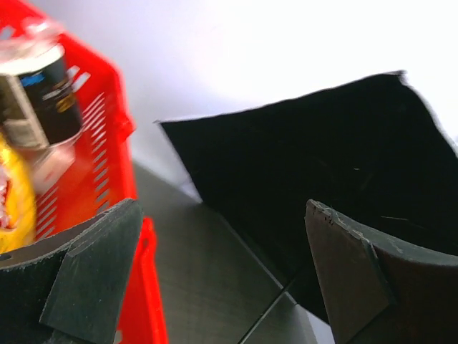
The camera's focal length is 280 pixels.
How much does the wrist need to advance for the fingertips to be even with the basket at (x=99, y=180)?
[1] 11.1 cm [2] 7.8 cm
1
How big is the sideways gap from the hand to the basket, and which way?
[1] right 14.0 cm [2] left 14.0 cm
2
